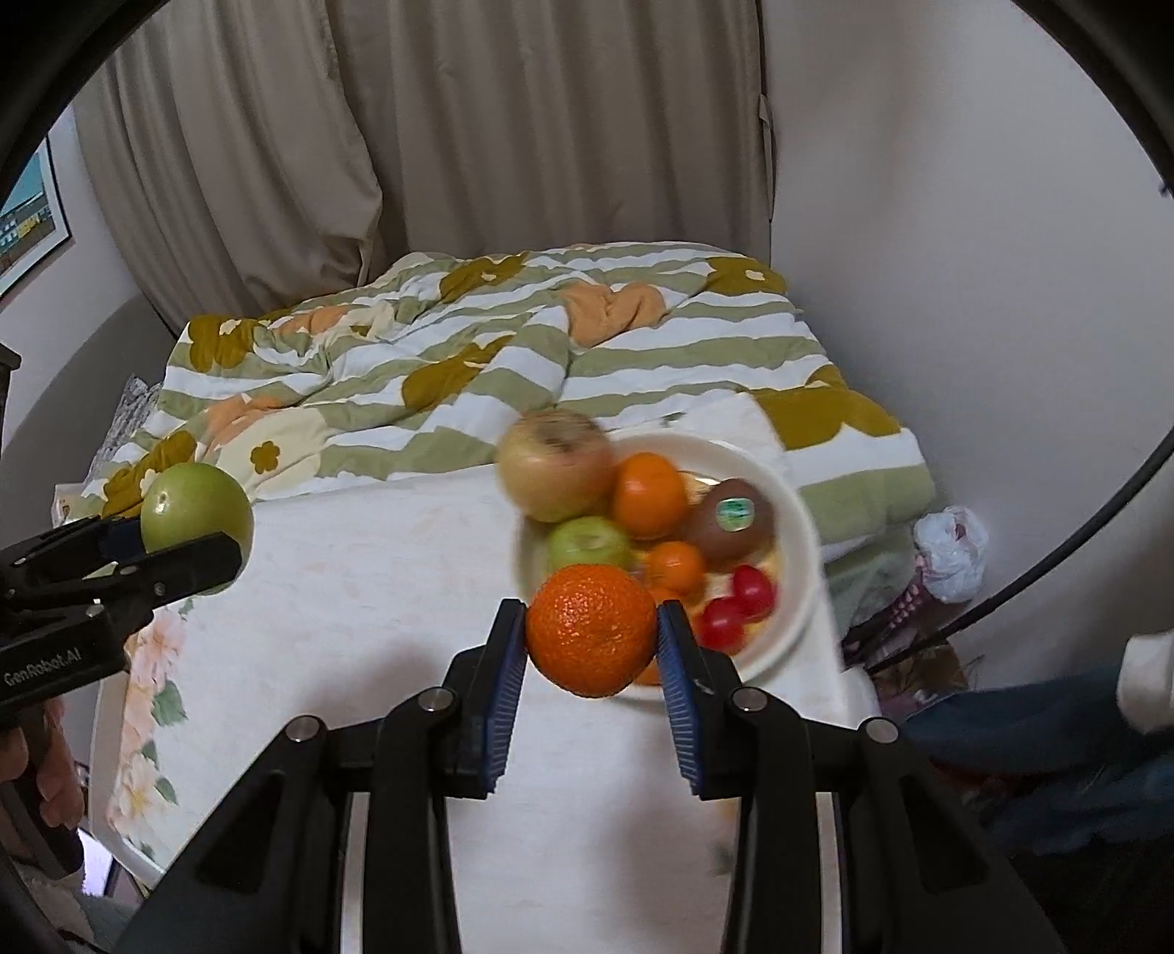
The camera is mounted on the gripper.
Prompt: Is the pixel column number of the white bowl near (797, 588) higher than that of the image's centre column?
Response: Yes

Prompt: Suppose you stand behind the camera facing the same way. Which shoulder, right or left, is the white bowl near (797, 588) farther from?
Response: Left

